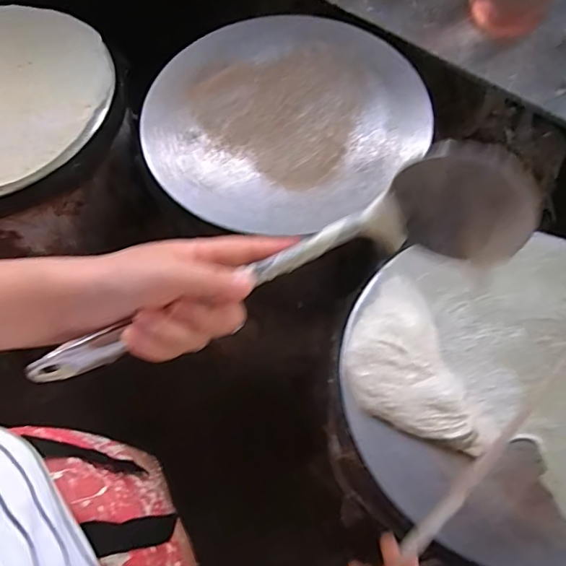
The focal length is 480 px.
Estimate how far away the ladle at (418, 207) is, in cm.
30.4
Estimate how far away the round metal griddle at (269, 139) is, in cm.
63.1
